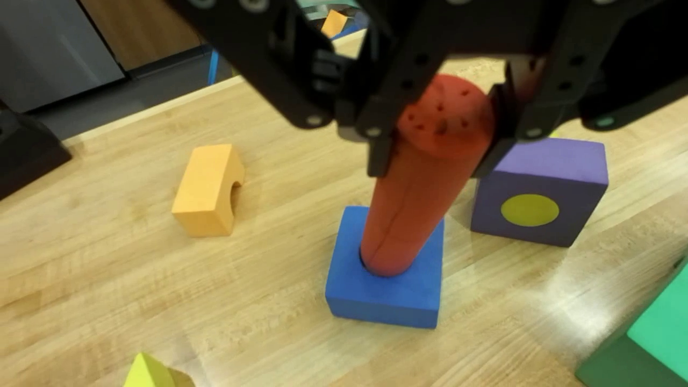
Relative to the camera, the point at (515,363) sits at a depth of 15.6 centimetres.
